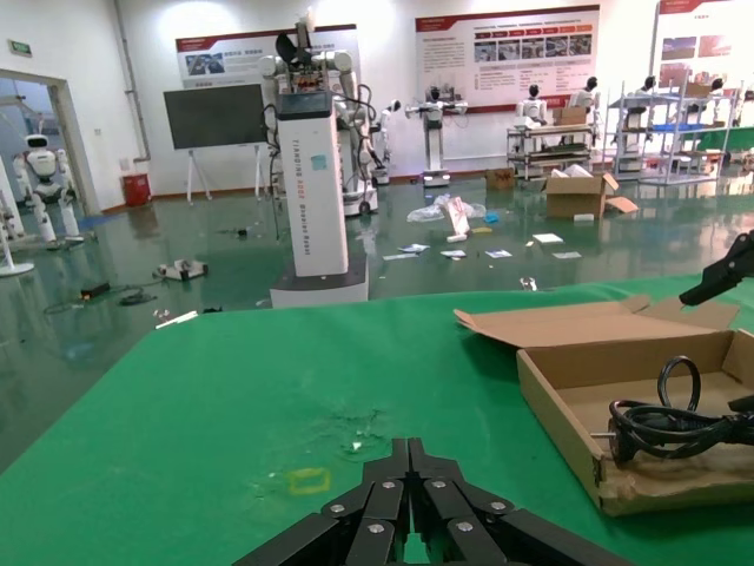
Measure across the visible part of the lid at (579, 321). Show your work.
Physical size ~ 32.1 cm
Endpoints: (471, 330), (737, 310)
Size in pixels = sqrt((737 - 471)**2 + (330 - 310)**2) = 267 px
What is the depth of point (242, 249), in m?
4.12
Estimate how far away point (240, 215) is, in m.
5.30
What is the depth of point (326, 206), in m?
2.34
